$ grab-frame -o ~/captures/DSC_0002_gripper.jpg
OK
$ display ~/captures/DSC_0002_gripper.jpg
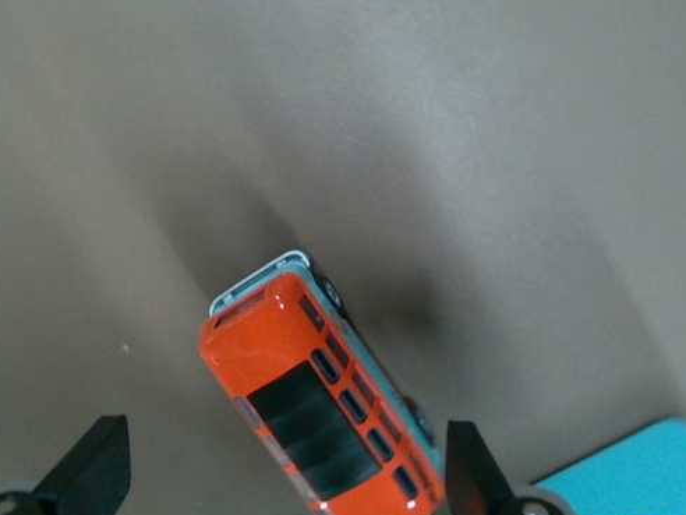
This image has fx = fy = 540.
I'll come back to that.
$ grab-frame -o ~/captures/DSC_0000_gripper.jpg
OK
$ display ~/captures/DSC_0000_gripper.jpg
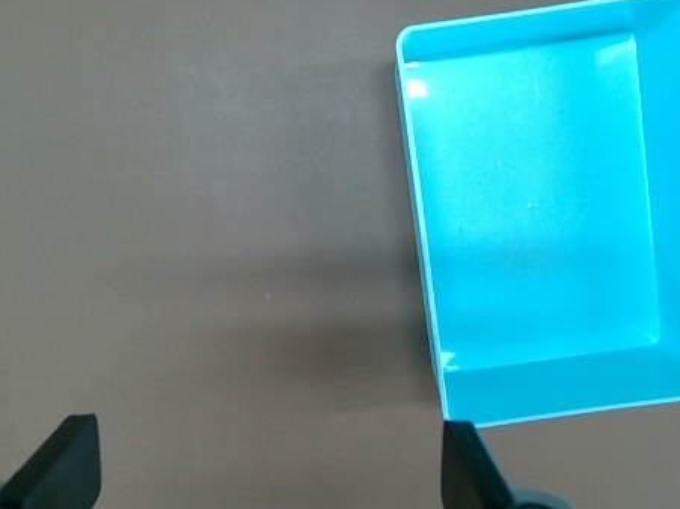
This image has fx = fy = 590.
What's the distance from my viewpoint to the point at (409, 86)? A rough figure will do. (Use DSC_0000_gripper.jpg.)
54 cm
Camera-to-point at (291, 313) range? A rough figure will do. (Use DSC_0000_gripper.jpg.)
57 cm
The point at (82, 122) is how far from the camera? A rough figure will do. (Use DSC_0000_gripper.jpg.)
53 cm
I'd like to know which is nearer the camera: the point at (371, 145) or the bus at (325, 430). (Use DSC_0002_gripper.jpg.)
The bus at (325, 430)
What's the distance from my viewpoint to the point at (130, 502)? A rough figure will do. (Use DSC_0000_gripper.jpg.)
59 cm
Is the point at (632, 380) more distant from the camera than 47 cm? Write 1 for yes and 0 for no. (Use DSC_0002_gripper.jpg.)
0
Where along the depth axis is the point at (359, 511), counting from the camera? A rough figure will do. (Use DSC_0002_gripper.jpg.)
20 cm
